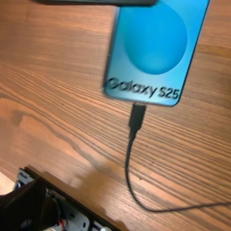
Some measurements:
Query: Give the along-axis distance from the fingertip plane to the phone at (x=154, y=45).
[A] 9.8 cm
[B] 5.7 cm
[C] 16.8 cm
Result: A
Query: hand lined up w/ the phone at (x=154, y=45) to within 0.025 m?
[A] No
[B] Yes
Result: A
